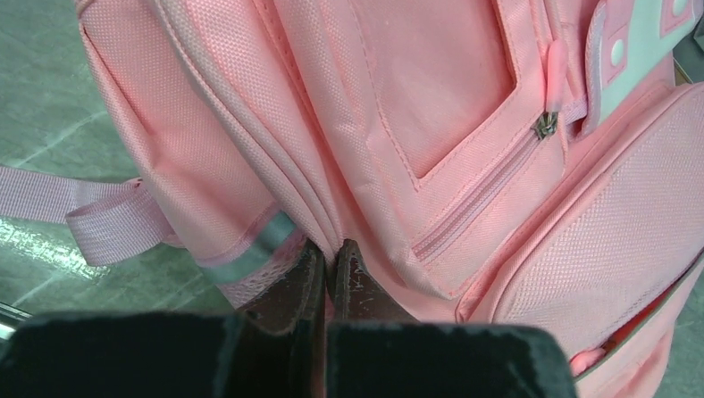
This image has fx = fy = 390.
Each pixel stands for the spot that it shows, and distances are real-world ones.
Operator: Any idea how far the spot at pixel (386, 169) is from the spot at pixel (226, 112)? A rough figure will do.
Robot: Straight line: 6cm.
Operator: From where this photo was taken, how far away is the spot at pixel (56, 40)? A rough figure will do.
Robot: Roughly 21cm.
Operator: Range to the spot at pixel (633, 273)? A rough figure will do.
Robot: Depth: 20cm.
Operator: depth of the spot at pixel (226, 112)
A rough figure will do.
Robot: 10cm.
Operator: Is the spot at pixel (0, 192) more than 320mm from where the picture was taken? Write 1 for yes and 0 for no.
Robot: 0
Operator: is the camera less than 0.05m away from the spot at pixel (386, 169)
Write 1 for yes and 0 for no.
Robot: 0
